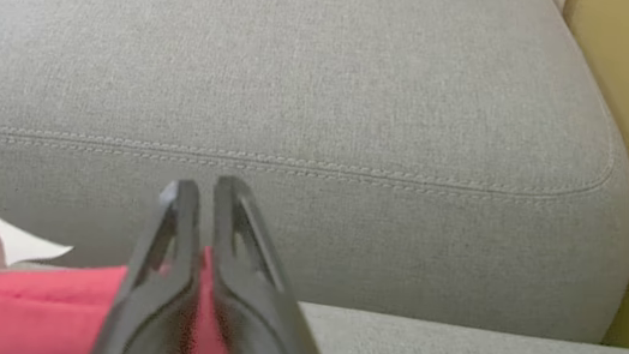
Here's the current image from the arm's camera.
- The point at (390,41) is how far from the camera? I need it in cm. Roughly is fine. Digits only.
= 46
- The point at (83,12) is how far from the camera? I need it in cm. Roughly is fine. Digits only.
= 45
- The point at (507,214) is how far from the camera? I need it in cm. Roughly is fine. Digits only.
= 40
